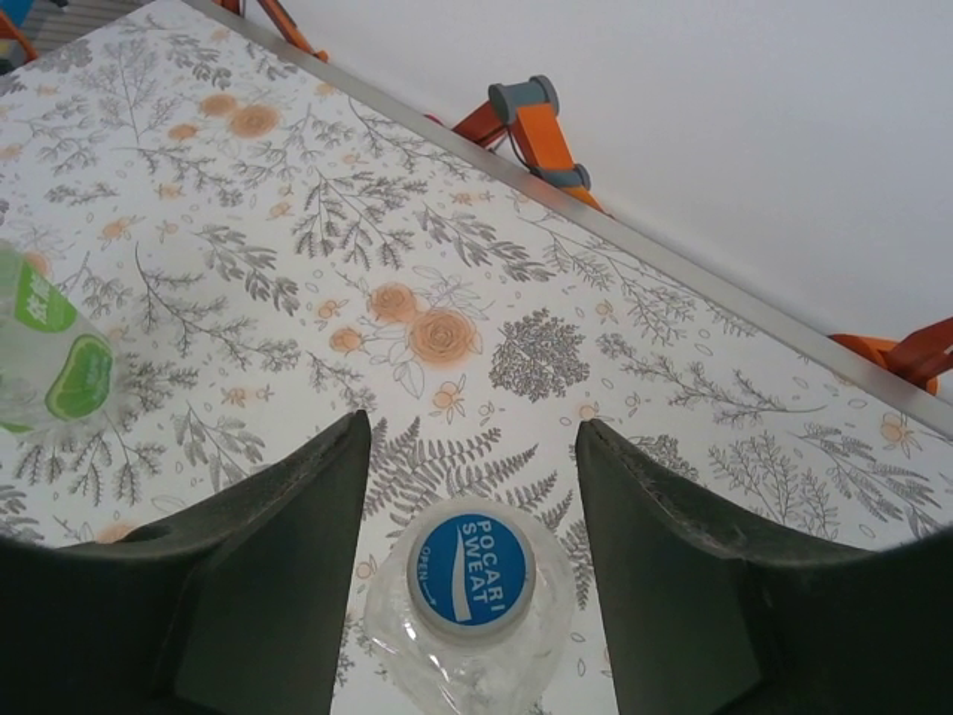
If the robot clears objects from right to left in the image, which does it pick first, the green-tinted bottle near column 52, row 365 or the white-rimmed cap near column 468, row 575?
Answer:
the white-rimmed cap
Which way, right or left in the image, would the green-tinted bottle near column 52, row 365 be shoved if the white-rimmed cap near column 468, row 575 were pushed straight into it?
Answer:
left
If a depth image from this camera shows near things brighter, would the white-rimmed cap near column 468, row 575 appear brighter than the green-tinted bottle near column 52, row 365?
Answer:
yes
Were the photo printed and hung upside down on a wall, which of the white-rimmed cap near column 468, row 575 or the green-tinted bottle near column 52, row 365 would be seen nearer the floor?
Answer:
the green-tinted bottle
